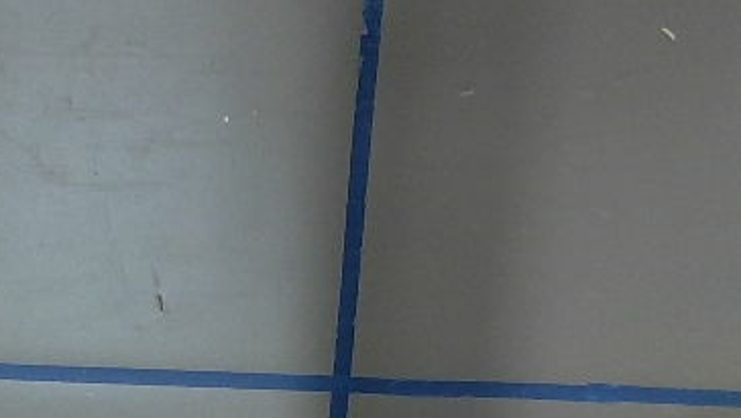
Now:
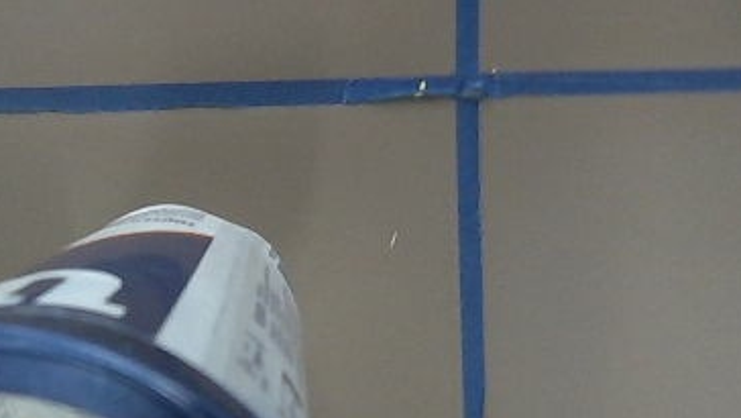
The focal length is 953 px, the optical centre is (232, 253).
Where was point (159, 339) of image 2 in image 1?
out of view
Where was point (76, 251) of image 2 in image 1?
out of view
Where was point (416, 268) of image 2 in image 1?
out of view
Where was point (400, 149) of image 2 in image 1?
out of view
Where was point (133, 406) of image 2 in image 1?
out of view
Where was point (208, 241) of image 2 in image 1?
out of view
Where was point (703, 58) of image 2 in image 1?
out of view
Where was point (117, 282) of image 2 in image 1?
out of view
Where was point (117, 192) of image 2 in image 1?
out of view
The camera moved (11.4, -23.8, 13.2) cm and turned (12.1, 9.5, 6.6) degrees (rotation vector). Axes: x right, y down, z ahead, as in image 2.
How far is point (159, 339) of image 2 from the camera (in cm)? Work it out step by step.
Match in image 1: out of view, so can't triangulate
Estimated depth ~ 14.4 cm
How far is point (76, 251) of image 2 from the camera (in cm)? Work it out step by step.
Match in image 1: out of view, so can't triangulate
Estimated depth ~ 21.2 cm
